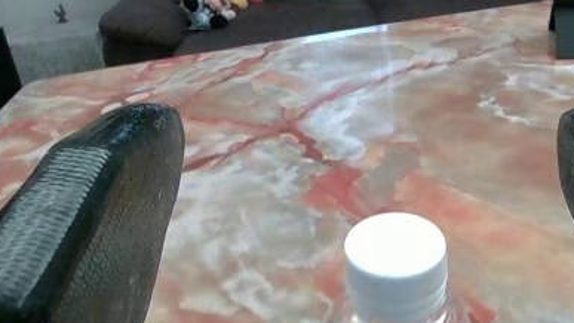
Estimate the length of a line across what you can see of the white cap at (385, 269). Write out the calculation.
Real size ~ 2.7 cm
Edges: (347, 269), (447, 269)
Size in the image = 447 - 347 = 100 px
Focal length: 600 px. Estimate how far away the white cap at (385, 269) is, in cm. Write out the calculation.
Distance = focal length * real size / size in the image = 600 * 2.7 / 100 = 16.2 cm
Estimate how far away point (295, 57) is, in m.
0.773
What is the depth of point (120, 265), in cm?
7.3
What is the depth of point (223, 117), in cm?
60.9
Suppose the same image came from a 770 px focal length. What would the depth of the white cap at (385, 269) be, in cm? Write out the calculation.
Distance = focal length * real size / size in the image = 770 * 2.7 / 100 = 20.8 cm
